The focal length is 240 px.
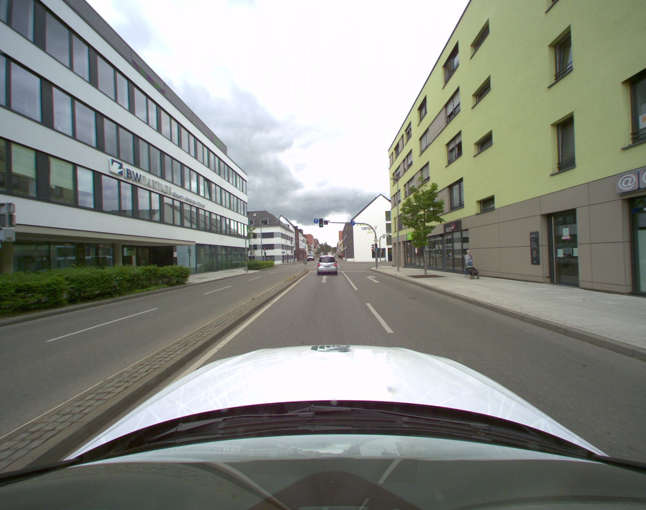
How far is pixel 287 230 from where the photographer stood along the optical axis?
6786 centimetres

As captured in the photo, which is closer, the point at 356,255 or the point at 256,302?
the point at 256,302

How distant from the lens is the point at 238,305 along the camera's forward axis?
7571 millimetres

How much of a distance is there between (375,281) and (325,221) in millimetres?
16142

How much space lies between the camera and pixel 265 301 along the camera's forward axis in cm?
779

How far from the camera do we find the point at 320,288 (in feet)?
36.4

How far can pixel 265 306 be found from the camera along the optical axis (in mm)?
7270

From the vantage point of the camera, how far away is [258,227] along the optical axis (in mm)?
58099

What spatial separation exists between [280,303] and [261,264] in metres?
27.5

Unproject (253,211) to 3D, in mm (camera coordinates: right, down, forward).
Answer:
(-19013, -10722, 62389)

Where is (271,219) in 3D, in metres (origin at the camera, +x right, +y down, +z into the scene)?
(-13.92, -8.48, 59.87)

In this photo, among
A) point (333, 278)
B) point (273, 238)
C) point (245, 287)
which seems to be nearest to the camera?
point (245, 287)

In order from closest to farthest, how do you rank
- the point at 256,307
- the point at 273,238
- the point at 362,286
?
the point at 256,307, the point at 362,286, the point at 273,238

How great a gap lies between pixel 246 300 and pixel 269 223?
51632 millimetres

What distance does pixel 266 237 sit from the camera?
191 feet

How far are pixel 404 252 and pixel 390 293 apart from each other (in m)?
20.8

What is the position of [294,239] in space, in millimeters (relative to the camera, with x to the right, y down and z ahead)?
(-10810, -4524, 78460)

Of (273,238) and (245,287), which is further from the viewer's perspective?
(273,238)

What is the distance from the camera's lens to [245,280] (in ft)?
56.0

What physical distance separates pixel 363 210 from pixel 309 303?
2091 inches

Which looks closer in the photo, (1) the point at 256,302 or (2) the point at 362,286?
(1) the point at 256,302

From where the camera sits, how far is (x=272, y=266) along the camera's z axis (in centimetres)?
4107

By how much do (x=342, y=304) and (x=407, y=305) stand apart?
1921 mm
